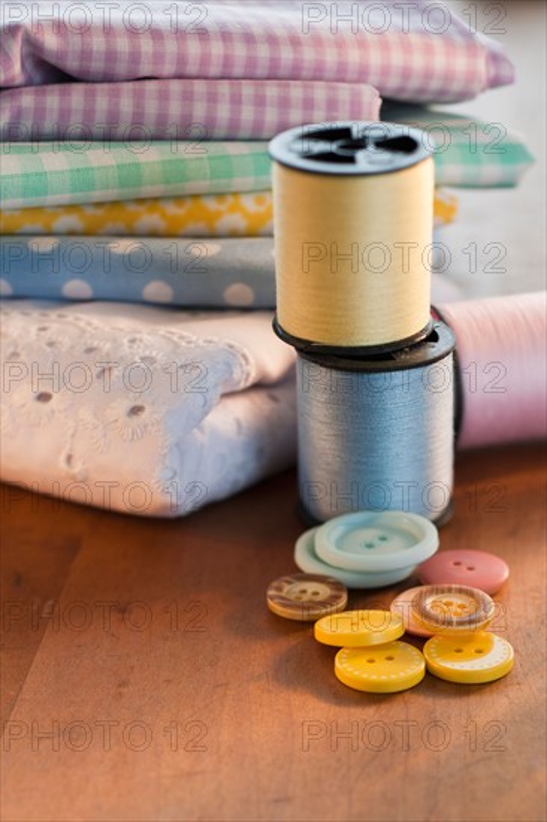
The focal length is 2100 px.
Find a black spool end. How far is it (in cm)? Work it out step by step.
Position in the image: (350, 148)
Endpoints: (269, 148), (429, 148)
Size in pixels = 429 − 269 = 160 px
Physical size ≈ 3.2 cm
Distance from the camera = focal length × physical size ÷ size in pixels = 2100 × 3.2 ÷ 160 = 42.0 cm
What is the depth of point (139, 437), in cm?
44.3
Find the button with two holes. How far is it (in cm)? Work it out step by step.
Position in the image: (375, 541)
Endpoints: (316, 543), (438, 538)
Size in pixels = √((438 − 316)² + (543 − 538)²) = 122 px
Physical size ≈ 2.5 cm
Distance from the camera = focal length × physical size ÷ size in pixels = 2100 × 2.5 ÷ 122 = 43.0 cm
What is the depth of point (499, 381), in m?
0.46
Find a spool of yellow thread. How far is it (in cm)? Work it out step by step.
Position in the image: (351, 236)
Endpoints: (351, 123), (357, 353)
Size in pixels = √((357 − 351)² + (353 − 123)²) = 230 px
Physical size ≈ 4.6 cm
Distance from the camera = focal length × physical size ÷ size in pixels = 2100 × 4.6 ÷ 230 = 42.0 cm
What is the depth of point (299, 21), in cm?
50.4
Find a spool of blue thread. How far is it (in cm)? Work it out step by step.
Position in the image: (378, 431)
Endpoints: (323, 520), (437, 322)
Size in pixels = √((437 − 323)² + (520 − 322)²) = 228 px
Physical size ≈ 4.8 cm
Distance from the camera = focal length × physical size ÷ size in pixels = 2100 × 4.8 ÷ 228 = 44.2 cm
